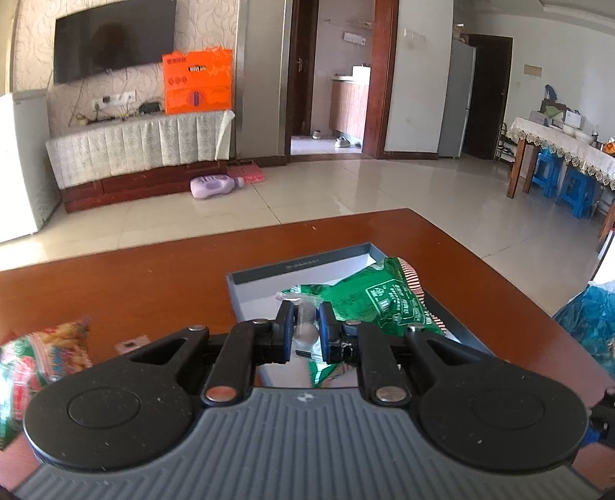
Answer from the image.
1. Which object has the greater depth, the spot at (464, 103) or the purple bottle @ (216, 185)?
The spot at (464, 103).
2. Which object has the greater depth, the tray @ (299, 264) or the orange box @ (198, 81)?
The orange box.
3. Which object has the greater depth, the spot at (426, 155) or the spot at (174, 78)?
The spot at (426, 155).
4. Which object has the greater depth, the covered TV cabinet @ (137, 146) or the spot at (497, 206)?
The spot at (497, 206).
